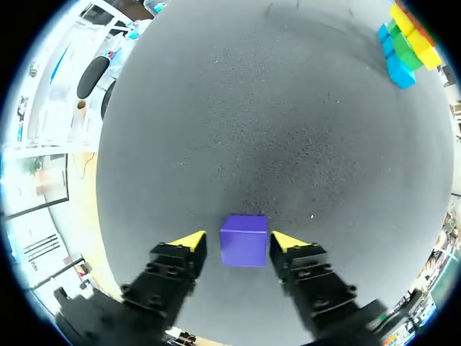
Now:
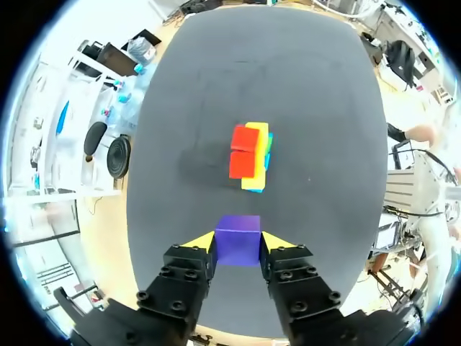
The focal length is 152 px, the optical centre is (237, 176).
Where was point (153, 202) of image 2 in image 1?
[179, 70]
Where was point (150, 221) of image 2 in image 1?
[152, 121]
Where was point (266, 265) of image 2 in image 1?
on the gripper
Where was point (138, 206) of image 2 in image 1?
[133, 93]
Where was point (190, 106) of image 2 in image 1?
out of view
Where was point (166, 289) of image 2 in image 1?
on the gripper
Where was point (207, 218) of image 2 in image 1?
[337, 105]
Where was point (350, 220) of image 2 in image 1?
out of view
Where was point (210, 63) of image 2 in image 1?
out of view
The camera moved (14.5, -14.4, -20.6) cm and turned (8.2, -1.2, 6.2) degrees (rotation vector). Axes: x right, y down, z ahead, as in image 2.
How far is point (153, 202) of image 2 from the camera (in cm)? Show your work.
In image 1: (179, 70)
Lens distortion: too large to triangulate
Depth ≈ 33.4 cm
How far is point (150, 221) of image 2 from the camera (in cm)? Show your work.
In image 1: (152, 121)
Lens distortion: too large to triangulate
Depth ≈ 33.6 cm
